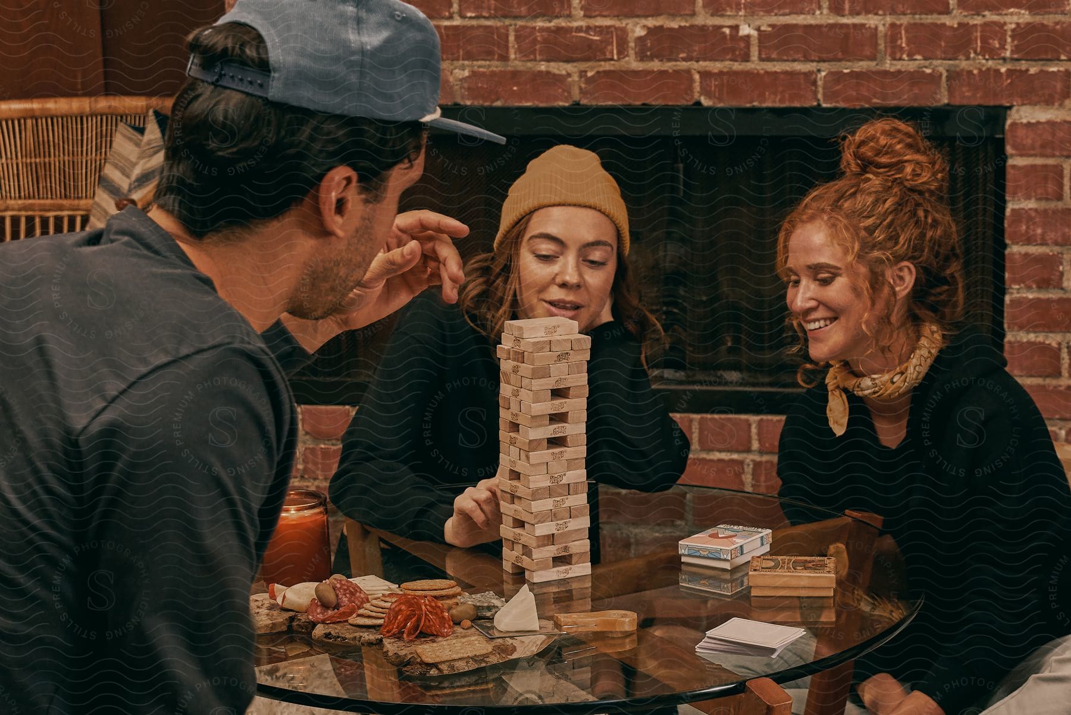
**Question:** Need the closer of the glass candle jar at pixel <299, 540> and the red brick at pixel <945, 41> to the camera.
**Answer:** The closer one is the glass candle jar.

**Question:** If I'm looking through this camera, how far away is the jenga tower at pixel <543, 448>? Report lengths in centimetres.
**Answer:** 197.3 centimetres from the camera.

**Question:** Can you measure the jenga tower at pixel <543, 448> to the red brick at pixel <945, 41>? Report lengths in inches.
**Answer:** Around 40.4 inches, point to point.

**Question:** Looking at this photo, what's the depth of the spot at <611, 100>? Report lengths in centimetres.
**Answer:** Somewhere near 263.8 centimetres.

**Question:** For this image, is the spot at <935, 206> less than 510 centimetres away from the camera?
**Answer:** yes

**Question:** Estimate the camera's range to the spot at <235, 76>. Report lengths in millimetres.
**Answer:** It's about 1675 millimetres away.

